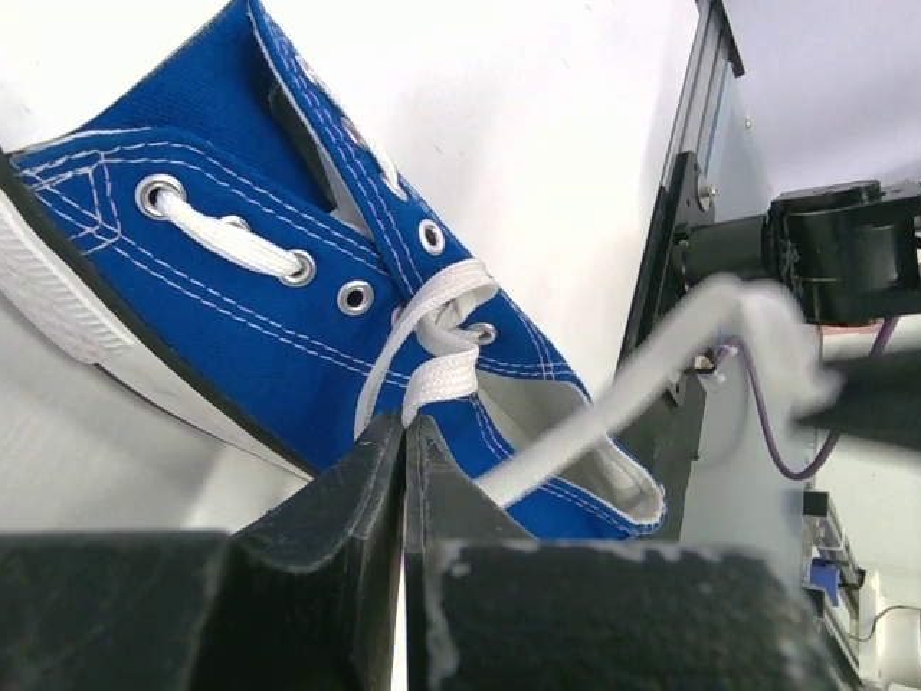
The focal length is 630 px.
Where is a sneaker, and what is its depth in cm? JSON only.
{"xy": [173, 202], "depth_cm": 12.7}
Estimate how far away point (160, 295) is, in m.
0.134
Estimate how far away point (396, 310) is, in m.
0.167
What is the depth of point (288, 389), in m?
0.158
